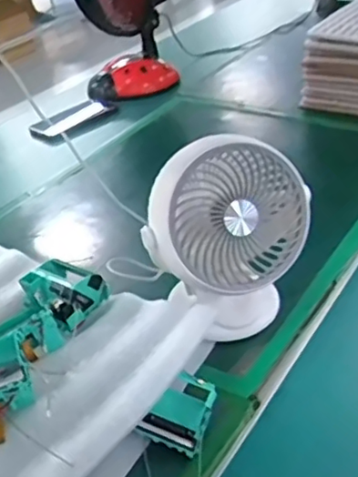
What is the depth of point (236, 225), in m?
0.528
